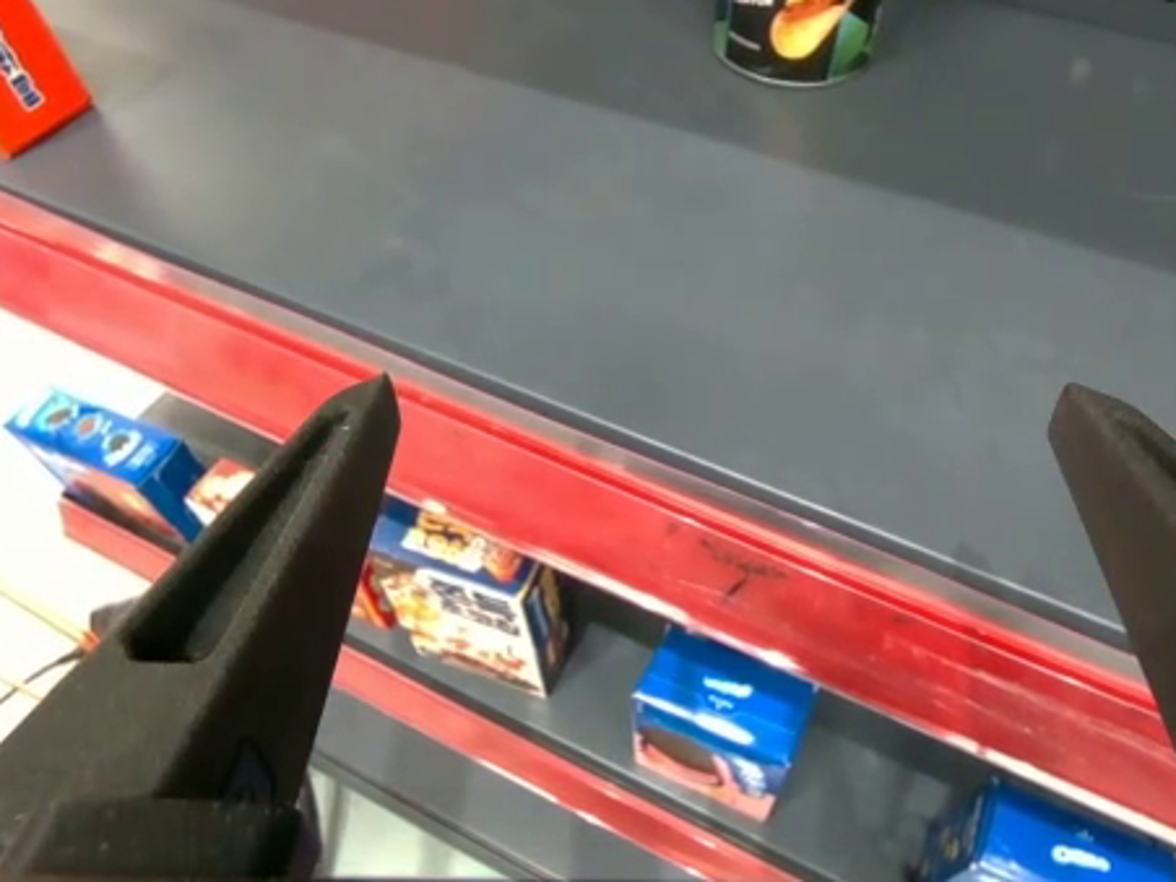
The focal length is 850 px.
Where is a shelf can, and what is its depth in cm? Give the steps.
Position in the image: (797, 14)
Opposite edges: (716, 26), (875, 26)
Apparent span = 875 − 716 = 159 px
Physical span ≈ 6.8 cm
Depth = focal length × physical span / apparent span = 850 × 6.8 / 159 = 36.4 cm
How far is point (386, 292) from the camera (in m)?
0.29
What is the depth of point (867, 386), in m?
0.27
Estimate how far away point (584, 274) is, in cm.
30.0
